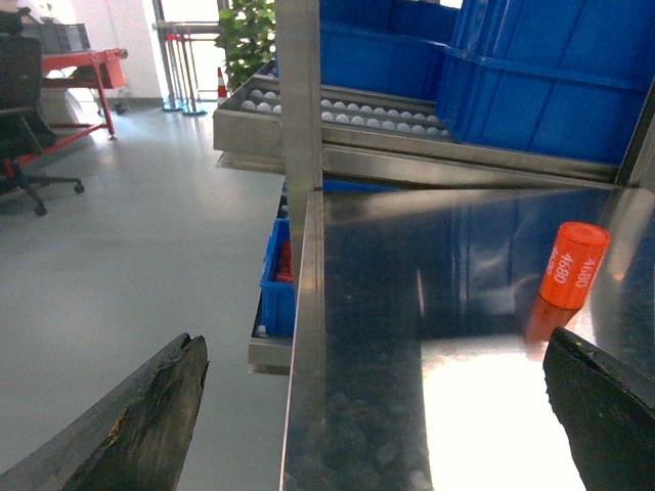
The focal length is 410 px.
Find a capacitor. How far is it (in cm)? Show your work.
Location: (573, 264)
Endpoints: (560, 307), (588, 223)
Span in pixels = √((588 − 560)² + (307 − 223)²) = 89 px
Real span ≈ 9.3 cm
Distance from the camera = focal length × real span ÷ span in pixels = 410 × 9.3 ÷ 89 = 42.8 cm
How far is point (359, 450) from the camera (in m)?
0.296
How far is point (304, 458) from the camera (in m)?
0.291
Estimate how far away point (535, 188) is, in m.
0.758
